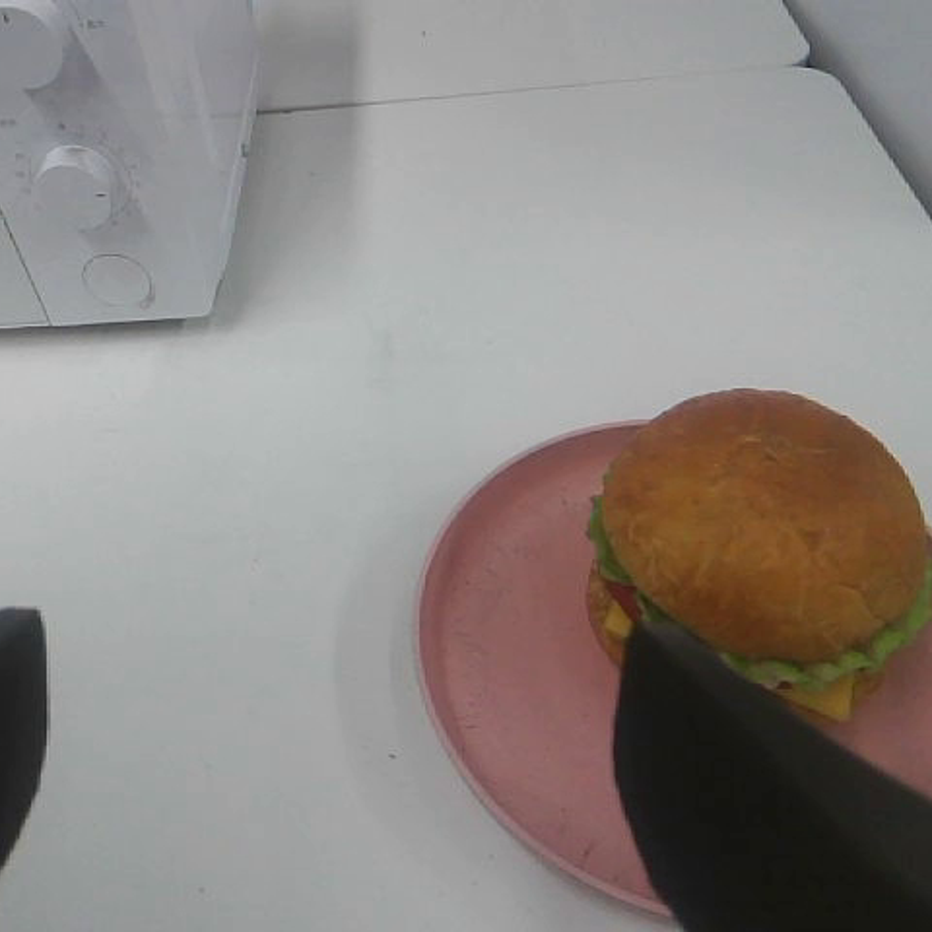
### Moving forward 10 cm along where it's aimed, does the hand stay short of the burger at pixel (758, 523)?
yep

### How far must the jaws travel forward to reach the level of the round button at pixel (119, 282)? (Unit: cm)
41.4 cm

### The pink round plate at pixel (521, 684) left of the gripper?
nope

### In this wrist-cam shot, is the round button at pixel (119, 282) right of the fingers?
nope

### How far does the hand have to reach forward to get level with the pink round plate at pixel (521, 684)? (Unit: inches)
8.5 in

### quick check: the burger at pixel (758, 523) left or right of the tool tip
right

